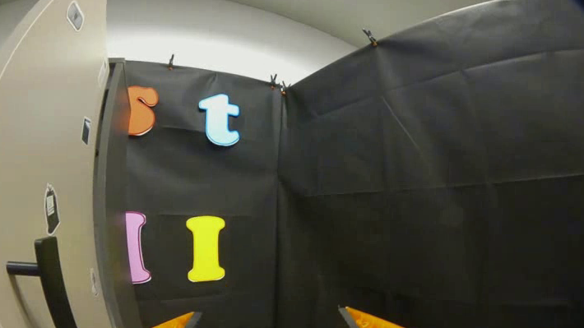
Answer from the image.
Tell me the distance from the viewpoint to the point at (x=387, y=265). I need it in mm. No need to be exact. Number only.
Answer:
625
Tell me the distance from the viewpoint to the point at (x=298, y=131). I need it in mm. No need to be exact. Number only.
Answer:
1023
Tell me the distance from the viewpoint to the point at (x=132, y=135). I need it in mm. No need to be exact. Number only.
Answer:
782
